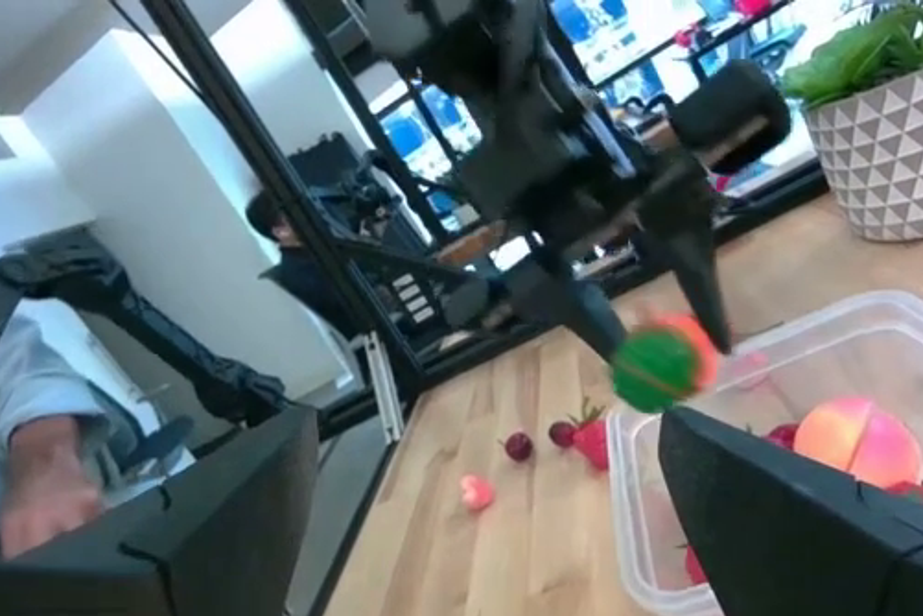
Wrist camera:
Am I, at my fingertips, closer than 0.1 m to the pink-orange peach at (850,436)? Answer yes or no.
No
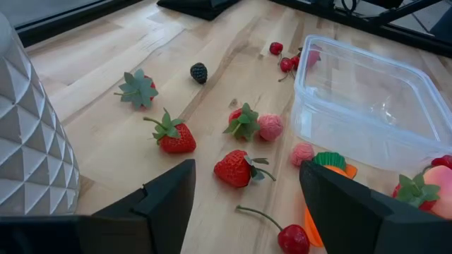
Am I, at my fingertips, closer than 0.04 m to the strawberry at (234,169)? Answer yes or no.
No
